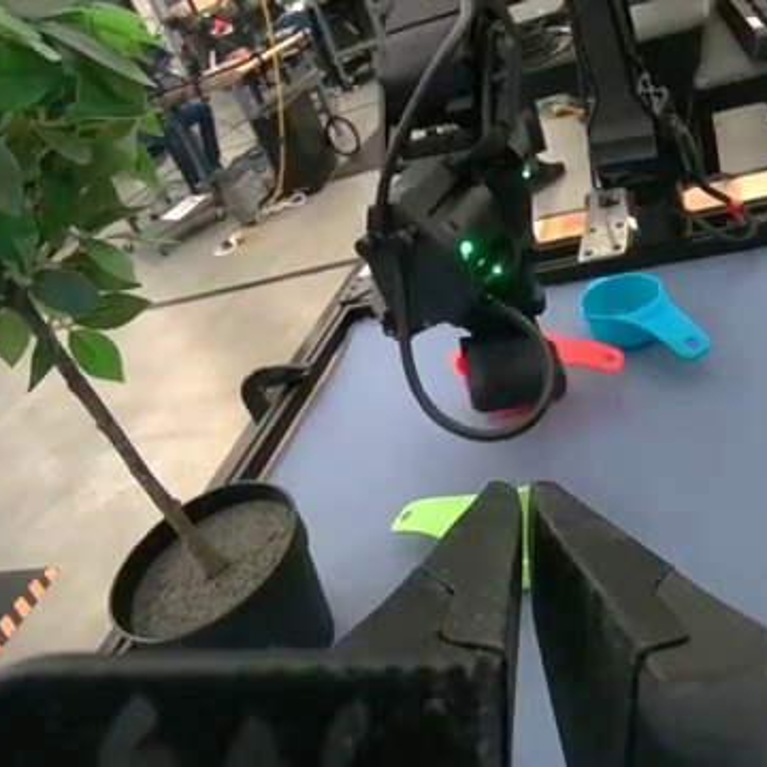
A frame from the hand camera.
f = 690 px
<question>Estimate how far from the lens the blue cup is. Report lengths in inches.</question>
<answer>23.2 in</answer>
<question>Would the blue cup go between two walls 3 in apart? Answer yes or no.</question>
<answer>yes</answer>
